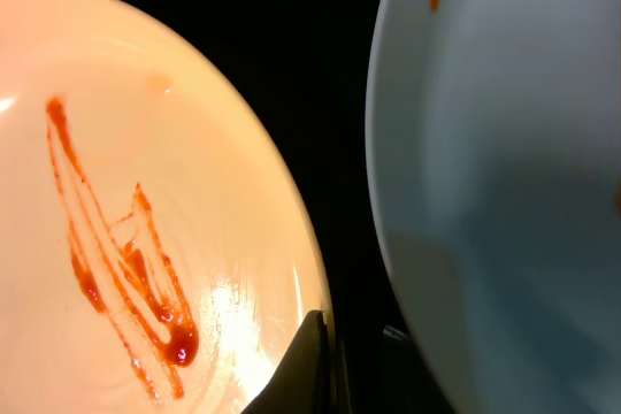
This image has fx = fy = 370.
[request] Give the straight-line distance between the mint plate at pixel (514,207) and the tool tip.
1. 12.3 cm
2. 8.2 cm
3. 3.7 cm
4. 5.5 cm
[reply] 4
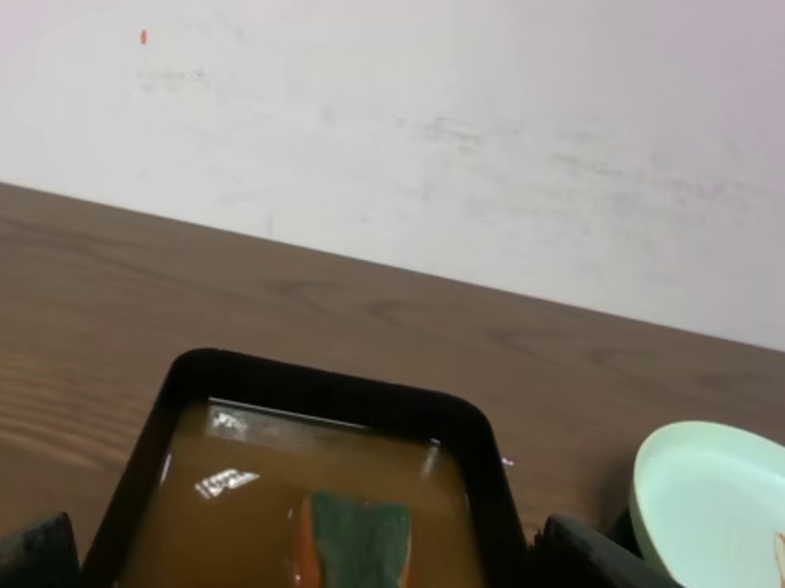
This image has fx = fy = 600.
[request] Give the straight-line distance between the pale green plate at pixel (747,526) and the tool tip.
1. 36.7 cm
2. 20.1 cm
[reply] 1
